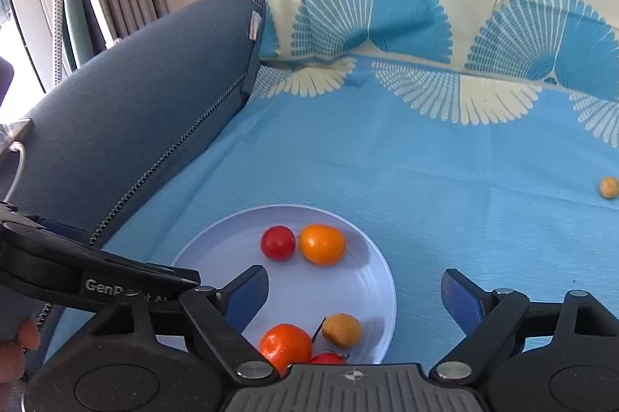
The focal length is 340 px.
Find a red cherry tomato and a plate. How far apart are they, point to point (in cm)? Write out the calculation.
Red cherry tomato: pixel (277, 241), depth ≈ 28.2 cm
Plate: pixel (304, 292), depth ≈ 26.5 cm
Offset across the image ≈ 4.7 cm
Depth offset = 28.2 − 26.5 = 1.7 cm
Distance = √(offset across the image² + depth offset²) = √(4.7² + 1.7²) = 5.0 cm
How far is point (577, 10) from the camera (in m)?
0.368
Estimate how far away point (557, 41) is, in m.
0.406
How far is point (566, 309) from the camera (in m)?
0.075
